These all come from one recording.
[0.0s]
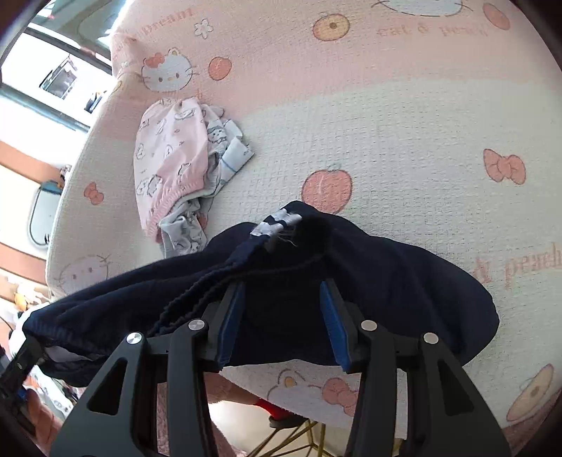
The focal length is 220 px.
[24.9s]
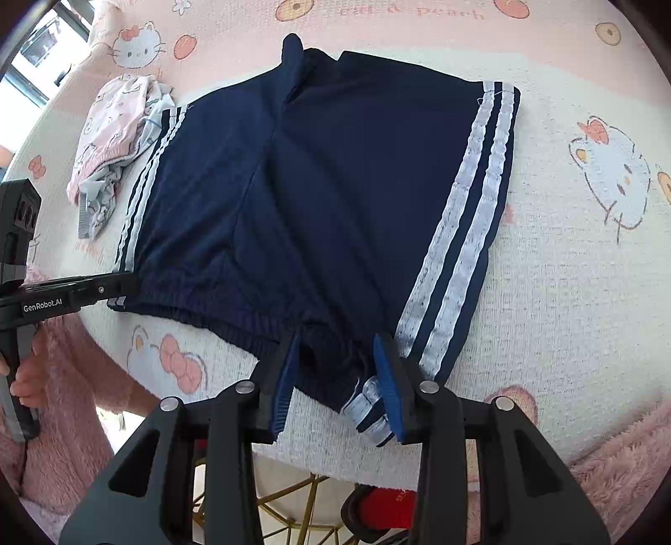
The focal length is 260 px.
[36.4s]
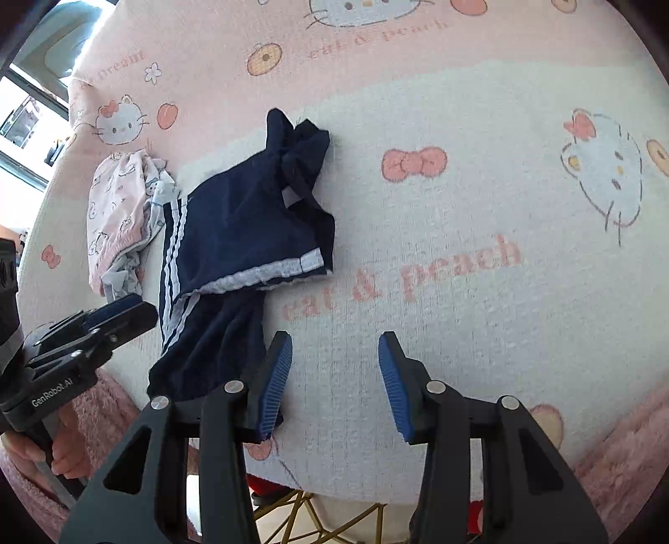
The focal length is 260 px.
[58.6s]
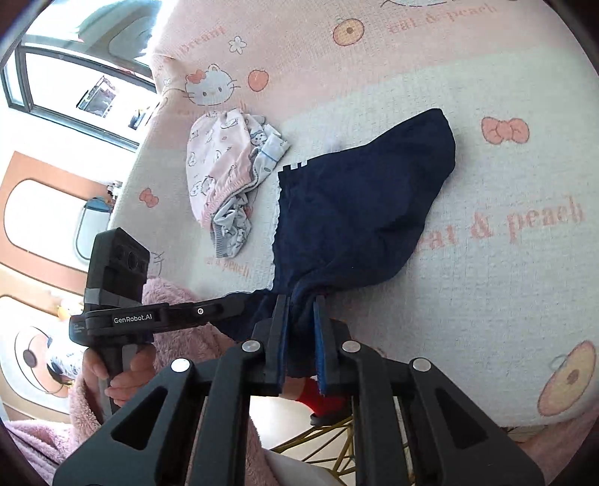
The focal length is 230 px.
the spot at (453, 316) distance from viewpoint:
14.7 cm
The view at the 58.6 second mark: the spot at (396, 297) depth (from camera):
18.8 cm
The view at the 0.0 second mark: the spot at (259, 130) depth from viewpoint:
30.5 cm
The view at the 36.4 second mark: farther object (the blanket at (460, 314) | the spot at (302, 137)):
The spot at (302, 137)
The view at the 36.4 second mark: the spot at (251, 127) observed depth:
32.3 cm
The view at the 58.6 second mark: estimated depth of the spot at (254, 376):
6.9 cm
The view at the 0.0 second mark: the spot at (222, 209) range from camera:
30.2 cm
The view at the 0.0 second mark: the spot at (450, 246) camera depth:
13.5 cm
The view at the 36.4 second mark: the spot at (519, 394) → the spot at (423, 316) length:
9.0 cm
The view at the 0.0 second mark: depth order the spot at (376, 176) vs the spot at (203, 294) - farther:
The spot at (376, 176)
